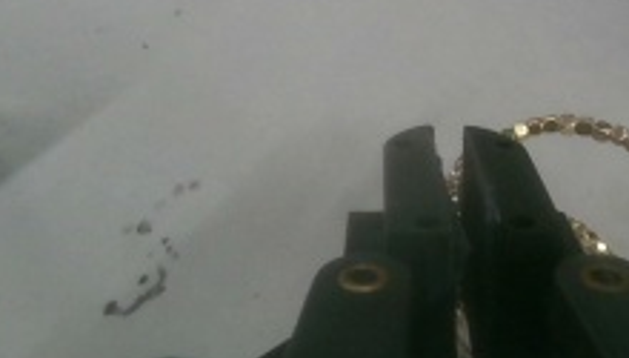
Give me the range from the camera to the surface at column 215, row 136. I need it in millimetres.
139 mm
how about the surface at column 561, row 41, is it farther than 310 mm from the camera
nope
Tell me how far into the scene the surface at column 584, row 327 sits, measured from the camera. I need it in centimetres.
6.0 cm
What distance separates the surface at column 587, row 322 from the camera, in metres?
0.061 m
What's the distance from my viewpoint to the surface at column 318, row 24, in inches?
6.3 in
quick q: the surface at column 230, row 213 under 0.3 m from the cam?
yep
